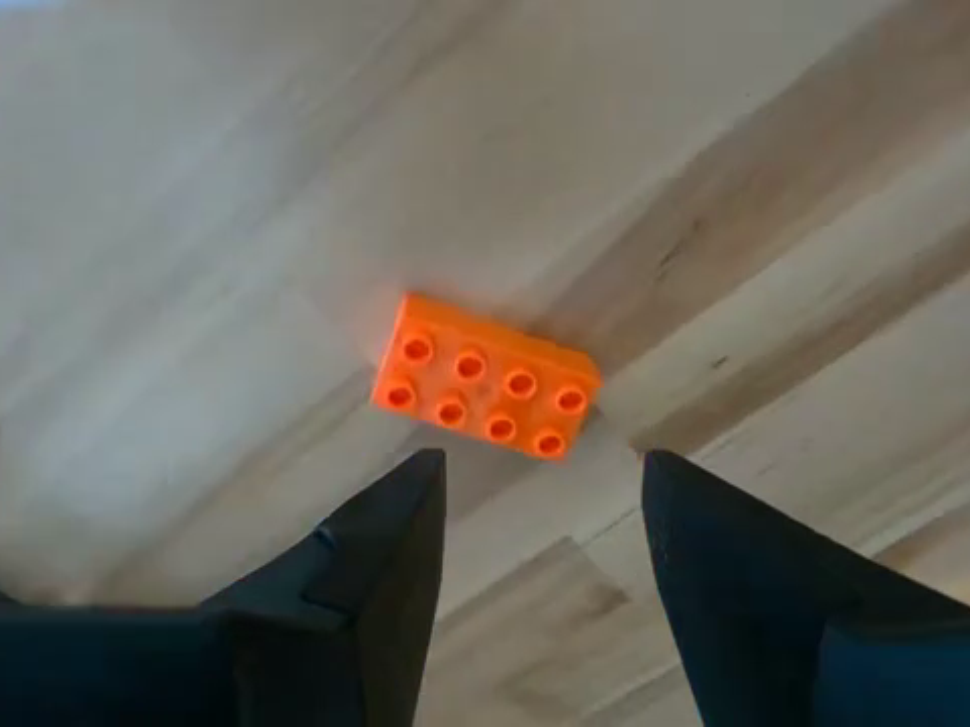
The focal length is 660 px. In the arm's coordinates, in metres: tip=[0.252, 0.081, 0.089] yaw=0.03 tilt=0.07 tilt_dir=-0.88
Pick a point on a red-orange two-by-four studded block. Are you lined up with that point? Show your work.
Red-orange two-by-four studded block: pixel (475, 376)
Spot straight below the gripper: (516, 307)
Gap right in the picture ≈ -0.013 m
Gap up in the picture ≈ -0.015 m
Picture right, in the arm's axes = (cos(yaw), sin(yaw)) = (cos(0.03), sin(0.03)) = (1.000, 0.030)
Picture up, in the arm's axes = (-sin(yaw), cos(yaw)) = (-0.030, 1.000)
Move = gap right · picture right + gap up · picture up = -0.013 · (1.000, 0.030) + (-0.015) · (-0.030, 1.000) = (-0.013, -0.015) m
New position = tip + move = (0.252, 0.081) + (-0.013, -0.015) = (0.239, 0.066) m
Distance to move = √((-0.013)² + (-0.015)²) = 0.01985 m
Lined up (within 0.02 m)? 0.01985 < 0.02, so yes
